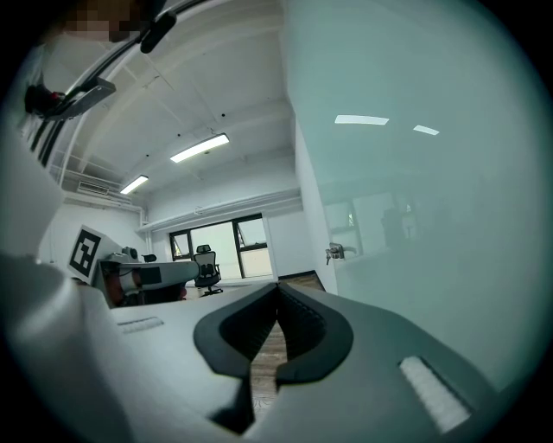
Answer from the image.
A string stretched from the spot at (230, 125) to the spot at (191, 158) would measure 4.2ft.
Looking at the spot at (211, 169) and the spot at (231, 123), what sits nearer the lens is the spot at (231, 123).
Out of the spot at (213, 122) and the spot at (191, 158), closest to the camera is the spot at (213, 122).
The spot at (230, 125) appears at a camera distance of 6.7ft.
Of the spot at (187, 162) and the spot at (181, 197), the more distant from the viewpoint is the spot at (181, 197).
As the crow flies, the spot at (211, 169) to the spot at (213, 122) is 4.5ft.
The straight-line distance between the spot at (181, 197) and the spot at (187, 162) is 3.6ft.
